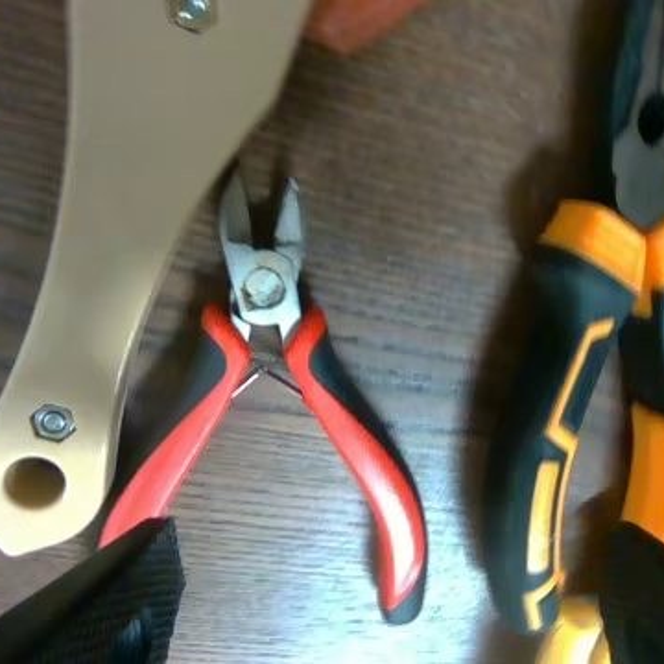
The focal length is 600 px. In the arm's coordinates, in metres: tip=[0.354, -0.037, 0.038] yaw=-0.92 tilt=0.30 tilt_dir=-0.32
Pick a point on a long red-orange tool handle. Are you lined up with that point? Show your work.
Long red-orange tool handle: pixel (353, 425)
Where the gripper would land: (340, 449)
Error right in the picture ≈ 0.003 m
Error up in the picture ≈ 0.005 m
Picture right, in the arm's axes = (cos(yaw), sin(yaw)) = (cos(-0.92), sin(-0.92)) = (0.606, -0.796)
Picture up, in the arm's axes = (-sin(yaw), cos(yaw)) = (0.796, 0.606)
Move = error right · picture right + error up · picture up = 0.003 · (0.606, -0.796) + 0.005 · (0.796, 0.606) = (0.006, 0.001) m
Target = tip + move = (0.354, -0.037) + (0.006, 0.001) = (0.360, -0.036) m
Distance to move = √(0.006² + 0.001²) = 0.006 m
Lined up (within 0.02 m)? 0.006 < 0.02, so yes
